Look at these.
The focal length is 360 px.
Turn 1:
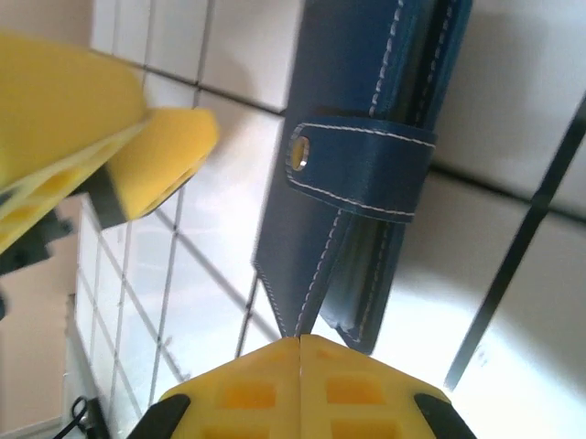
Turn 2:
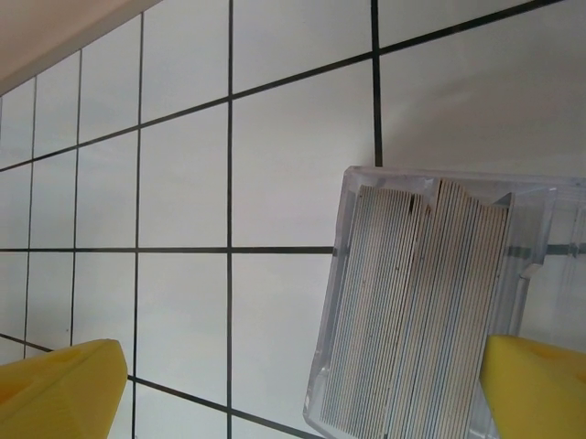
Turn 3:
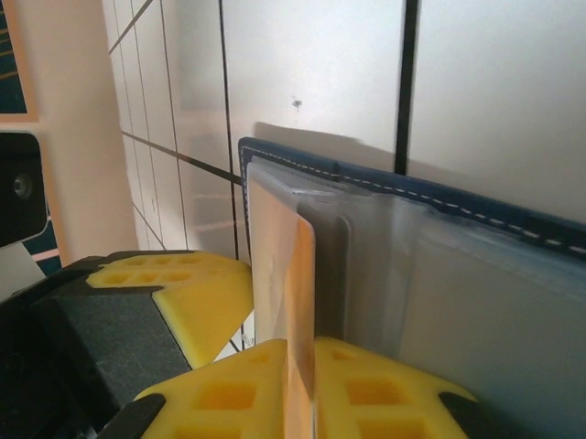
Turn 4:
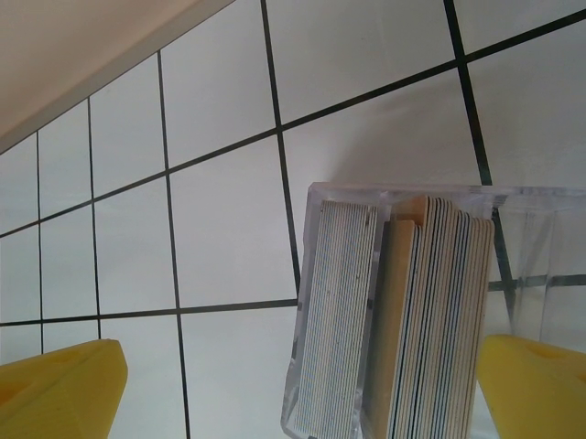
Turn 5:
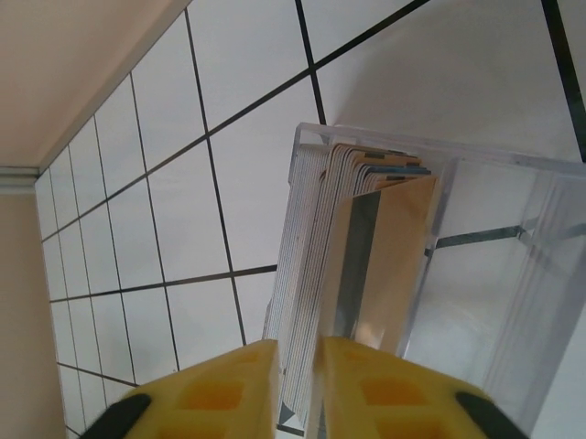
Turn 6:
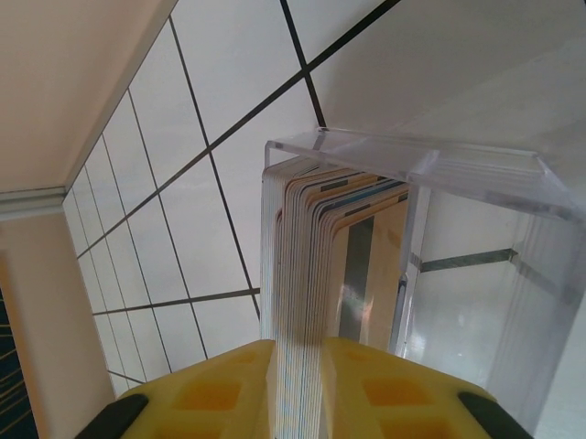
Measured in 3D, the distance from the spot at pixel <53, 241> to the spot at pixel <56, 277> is 6.6 cm.
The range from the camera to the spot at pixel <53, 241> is 65.5 cm.
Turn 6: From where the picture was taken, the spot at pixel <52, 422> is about 59.7 cm away.
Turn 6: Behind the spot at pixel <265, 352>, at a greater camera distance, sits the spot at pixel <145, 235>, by 28.2 cm.
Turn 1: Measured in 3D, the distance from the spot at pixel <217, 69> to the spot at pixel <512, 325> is 19.0 cm.
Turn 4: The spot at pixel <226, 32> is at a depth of 23.8 cm.
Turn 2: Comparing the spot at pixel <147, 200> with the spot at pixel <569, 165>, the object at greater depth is the spot at pixel <147, 200>.
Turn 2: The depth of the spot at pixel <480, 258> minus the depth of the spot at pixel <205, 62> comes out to -14.6 cm.
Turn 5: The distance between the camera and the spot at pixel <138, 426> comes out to 5.5 cm.
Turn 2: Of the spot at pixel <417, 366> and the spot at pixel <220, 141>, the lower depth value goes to the spot at pixel <417, 366>.
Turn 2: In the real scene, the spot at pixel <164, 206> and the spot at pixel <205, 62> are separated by 10.7 cm, point to point.
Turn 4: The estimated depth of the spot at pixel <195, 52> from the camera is 25.4 cm.
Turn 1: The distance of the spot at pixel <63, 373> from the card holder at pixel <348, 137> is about 78.8 cm.
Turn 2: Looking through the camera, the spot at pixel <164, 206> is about 26.9 cm away.
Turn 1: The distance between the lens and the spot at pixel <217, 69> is 20.6 cm.
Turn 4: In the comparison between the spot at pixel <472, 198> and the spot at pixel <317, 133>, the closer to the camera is the spot at pixel <472, 198>.
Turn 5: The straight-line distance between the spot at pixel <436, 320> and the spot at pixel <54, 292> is 60.5 cm.
